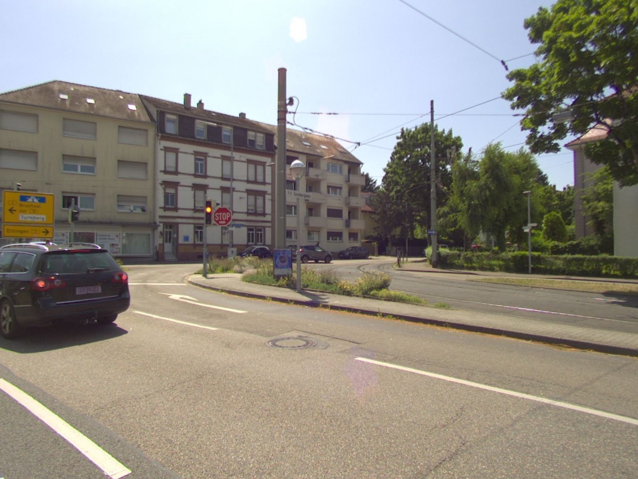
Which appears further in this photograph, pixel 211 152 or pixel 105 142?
pixel 211 152

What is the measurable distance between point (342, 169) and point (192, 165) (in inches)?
803

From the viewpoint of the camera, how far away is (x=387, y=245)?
217ft

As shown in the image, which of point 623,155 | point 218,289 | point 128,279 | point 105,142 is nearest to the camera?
point 128,279

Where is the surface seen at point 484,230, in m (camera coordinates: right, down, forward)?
(13.76, -0.71, 36.04)

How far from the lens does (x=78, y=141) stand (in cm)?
3428

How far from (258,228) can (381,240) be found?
26349mm

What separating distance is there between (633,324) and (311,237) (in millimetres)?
41805

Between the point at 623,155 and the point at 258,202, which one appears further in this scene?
the point at 258,202

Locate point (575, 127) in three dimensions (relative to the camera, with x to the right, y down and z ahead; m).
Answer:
(9.92, -4.21, 16.93)

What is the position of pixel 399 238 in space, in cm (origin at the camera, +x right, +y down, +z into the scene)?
(1365, -23, 7333)

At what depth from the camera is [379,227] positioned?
70382mm

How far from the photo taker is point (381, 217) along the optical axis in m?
66.9

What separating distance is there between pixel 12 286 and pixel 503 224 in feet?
116

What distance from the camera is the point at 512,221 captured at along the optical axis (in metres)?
34.7

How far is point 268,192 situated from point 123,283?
39480 millimetres

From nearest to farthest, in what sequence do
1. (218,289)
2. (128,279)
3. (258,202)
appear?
(128,279) < (218,289) < (258,202)

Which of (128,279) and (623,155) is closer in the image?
(128,279)

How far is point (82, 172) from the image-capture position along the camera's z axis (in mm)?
38628

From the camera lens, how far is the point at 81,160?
3456 cm

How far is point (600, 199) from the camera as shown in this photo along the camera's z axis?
120 ft

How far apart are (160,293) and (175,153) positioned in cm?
2913

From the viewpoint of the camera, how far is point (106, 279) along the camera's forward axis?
268 inches
